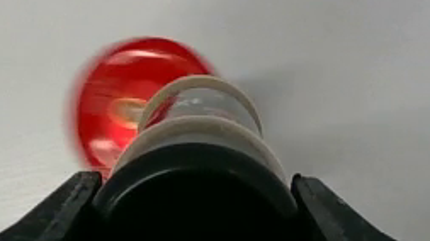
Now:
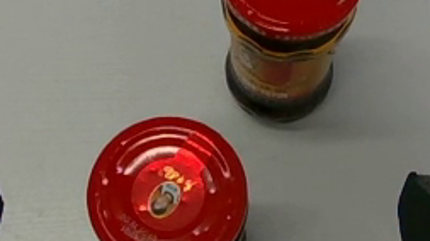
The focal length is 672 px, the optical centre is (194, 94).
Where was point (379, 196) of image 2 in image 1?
out of view
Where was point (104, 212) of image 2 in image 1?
out of view
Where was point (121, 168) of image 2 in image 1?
out of view
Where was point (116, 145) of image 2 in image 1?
out of view
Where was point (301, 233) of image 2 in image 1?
out of view
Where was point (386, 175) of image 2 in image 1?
hidden
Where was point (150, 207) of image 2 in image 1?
out of view
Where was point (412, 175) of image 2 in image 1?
on the gripper
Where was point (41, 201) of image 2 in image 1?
out of view
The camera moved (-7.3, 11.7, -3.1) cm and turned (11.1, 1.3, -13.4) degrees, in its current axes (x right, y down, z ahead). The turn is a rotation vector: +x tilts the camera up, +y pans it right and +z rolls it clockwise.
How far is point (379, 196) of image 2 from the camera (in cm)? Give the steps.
Same point in image 1: out of view, so can't triangulate
Estimated depth ≈ 39.6 cm
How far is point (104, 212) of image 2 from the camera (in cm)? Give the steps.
Same point in image 1: out of view, so can't triangulate
Estimated depth ≈ 26.8 cm
